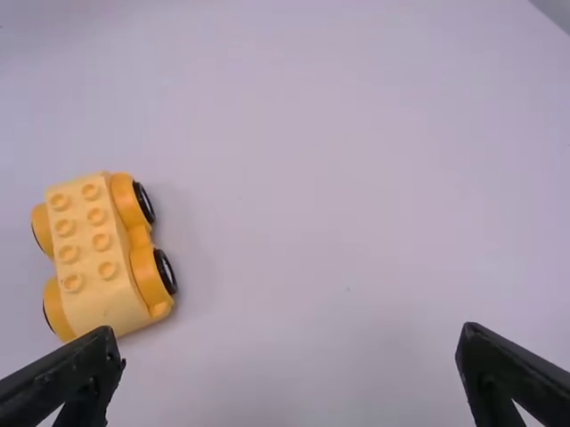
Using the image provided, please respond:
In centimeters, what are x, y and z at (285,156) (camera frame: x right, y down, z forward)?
(0.0, -4.4, 24.8)

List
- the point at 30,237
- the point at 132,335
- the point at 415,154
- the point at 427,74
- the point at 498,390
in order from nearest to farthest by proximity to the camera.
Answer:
the point at 498,390 → the point at 132,335 → the point at 30,237 → the point at 415,154 → the point at 427,74

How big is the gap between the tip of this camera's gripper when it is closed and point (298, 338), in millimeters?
105

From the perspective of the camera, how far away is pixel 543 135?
0.266 m

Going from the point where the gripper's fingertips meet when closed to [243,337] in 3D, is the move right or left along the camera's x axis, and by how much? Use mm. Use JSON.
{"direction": "left", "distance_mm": 24}

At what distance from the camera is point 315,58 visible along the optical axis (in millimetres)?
294

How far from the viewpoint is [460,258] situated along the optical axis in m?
0.219

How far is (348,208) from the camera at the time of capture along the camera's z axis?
23.1 cm

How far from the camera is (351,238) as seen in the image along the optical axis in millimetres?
222

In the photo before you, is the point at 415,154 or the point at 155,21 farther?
the point at 155,21

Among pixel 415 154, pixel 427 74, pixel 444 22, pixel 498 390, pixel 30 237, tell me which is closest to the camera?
pixel 498 390

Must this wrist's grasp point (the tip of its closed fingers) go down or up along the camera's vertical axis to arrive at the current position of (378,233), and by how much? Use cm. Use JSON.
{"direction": "up", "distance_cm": 2.5}

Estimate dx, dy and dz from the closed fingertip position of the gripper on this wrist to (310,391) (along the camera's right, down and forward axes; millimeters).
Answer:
(12, 57, 88)

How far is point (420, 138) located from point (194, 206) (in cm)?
17.2

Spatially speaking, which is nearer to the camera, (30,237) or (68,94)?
(30,237)

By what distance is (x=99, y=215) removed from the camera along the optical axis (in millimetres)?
180

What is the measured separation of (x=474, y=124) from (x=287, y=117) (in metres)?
0.145

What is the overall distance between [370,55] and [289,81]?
0.255ft

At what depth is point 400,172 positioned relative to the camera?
0.807ft

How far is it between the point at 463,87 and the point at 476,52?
49 mm

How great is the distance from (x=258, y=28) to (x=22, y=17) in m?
0.206

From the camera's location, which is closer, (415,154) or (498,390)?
(498,390)

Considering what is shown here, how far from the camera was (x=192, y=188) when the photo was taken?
0.768ft

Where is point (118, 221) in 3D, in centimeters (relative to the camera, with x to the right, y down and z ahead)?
(-8.8, 0.2, 18.2)

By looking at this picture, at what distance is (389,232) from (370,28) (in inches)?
7.92

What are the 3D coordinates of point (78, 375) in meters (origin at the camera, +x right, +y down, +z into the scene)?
(-0.047, 0.036, 0.078)

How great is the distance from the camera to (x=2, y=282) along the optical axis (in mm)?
202
